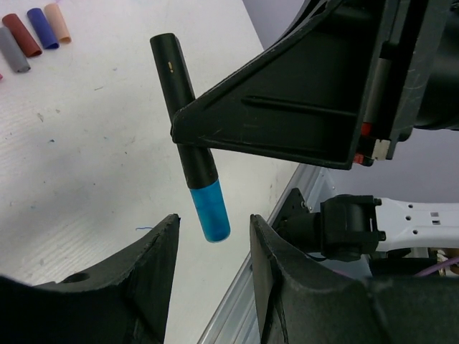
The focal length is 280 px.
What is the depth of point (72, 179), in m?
0.235
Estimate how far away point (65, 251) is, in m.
0.220
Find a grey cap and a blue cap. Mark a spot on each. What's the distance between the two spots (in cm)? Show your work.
Grey cap: pixel (13, 54), depth ≈ 21.3 cm
Blue cap: pixel (208, 198), depth ≈ 14.3 cm
Offset across the image ≈ 18.9 cm
Depth offset = 21.3 - 14.3 = 7.0 cm
Distance = sqrt(offset across the image^2 + depth offset^2) = sqrt(18.9^2 + 7.0^2) = 20.2 cm
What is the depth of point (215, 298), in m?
0.334
